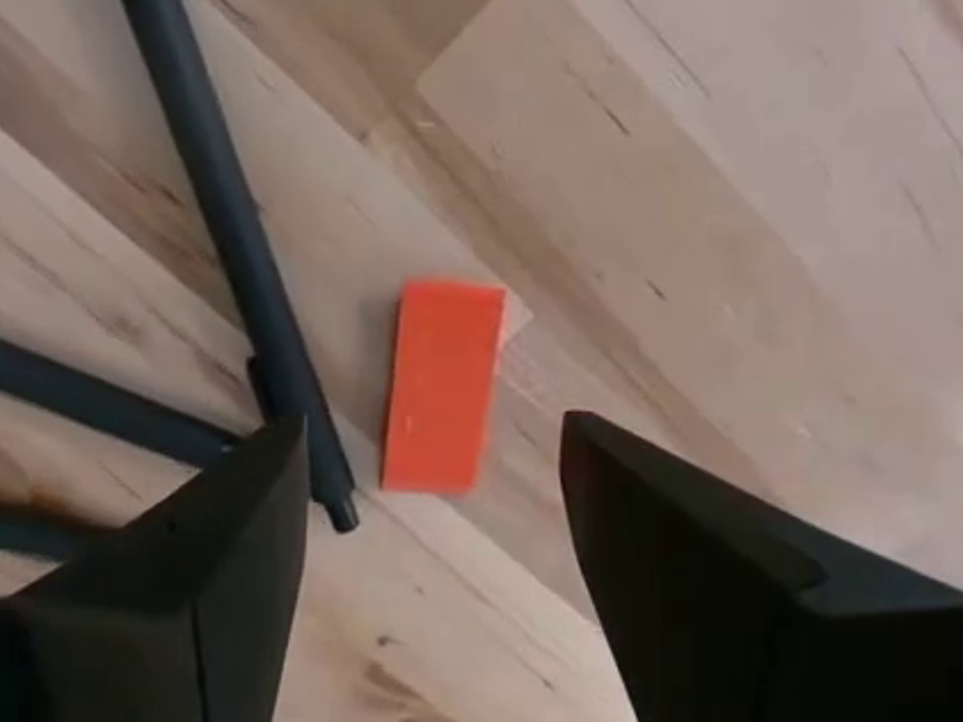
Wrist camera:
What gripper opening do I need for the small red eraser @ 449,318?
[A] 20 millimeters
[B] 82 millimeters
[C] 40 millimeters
A
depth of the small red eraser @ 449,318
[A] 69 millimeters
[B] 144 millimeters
B
